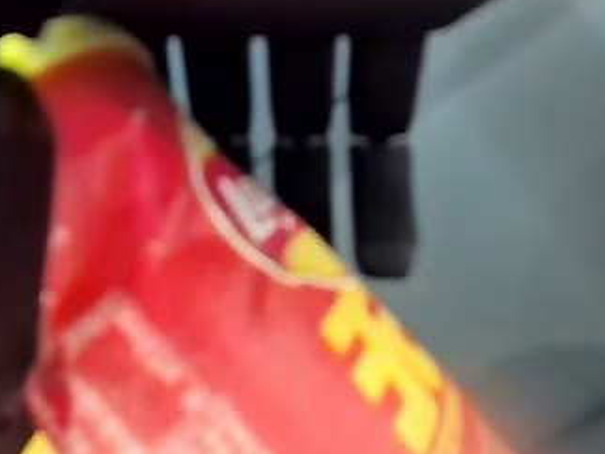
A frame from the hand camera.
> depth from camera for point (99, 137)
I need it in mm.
Estimated at 72mm.
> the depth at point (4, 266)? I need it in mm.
Around 62mm.
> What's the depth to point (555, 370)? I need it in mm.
270mm or so.
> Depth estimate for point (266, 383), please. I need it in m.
That's 0.076m.
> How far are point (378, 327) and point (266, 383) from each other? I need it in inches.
That's roughly 0.8in.
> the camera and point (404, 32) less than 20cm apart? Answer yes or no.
yes
